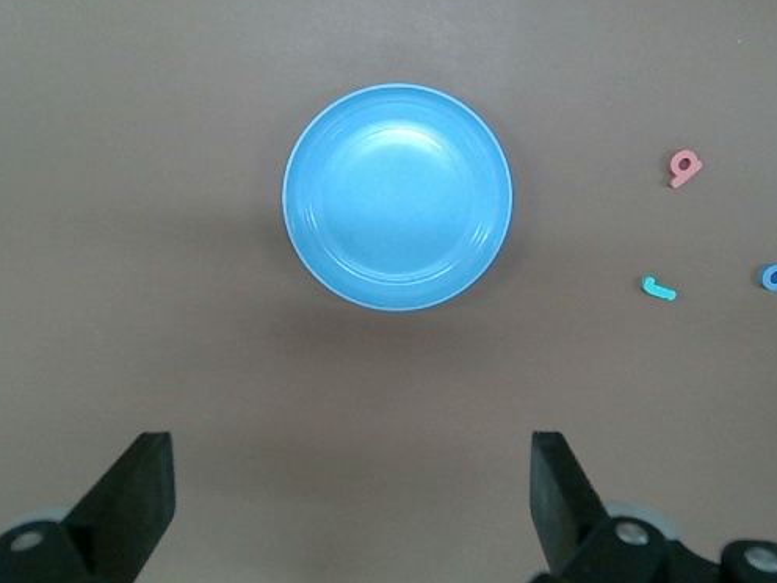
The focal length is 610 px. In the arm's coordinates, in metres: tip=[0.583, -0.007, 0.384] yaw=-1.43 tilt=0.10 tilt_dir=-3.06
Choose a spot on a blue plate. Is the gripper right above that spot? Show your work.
Blue plate: at (398, 184)
Going straight down, the gripper lands at: (382, 205)
Error right in the image ≈ 0.015 m
Error up in the image ≈ 0.018 m
Image right, in the arm's axes = (cos(yaw), sin(yaw)) = (cos(-1.43), sin(-1.43)) = (0.140, -0.990)
Image up, in the arm's axes = (-sin(yaw), cos(yaw)) = (0.990, 0.140)
Move = error right × image right + error up × image up = 0.015 × (0.140, -0.990) + 0.018 × (0.990, 0.140) = (0.020, -0.012) m
Target = tip + move = (0.583, -0.007) + (0.020, -0.012) = (0.603, -0.019) m
Length of the move = √(0.020² + (-0.012)²) = 0.023 m
Lined up (within 0.02 m)? 0.023 ≥ 0.02, so no
